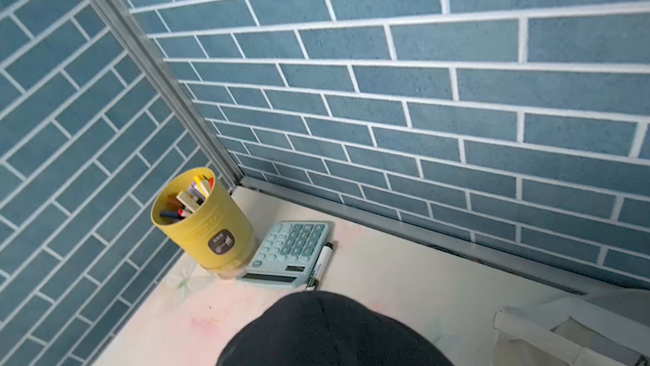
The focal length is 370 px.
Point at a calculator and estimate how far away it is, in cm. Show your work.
Location: (287, 256)
Edges: (271, 285), (301, 221)
Size in the image = √((301 - 271)² + (285 - 221)²) = 71 px
Actual size ≈ 12.5 cm
Distance = focal length × actual size / size in the image = 370 × 12.5 / 71 = 65.1 cm
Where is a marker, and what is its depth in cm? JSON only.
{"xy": [326, 249], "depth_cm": 60.7}
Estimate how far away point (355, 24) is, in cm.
37.8
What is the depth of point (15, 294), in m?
0.621
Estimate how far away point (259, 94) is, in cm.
57.5
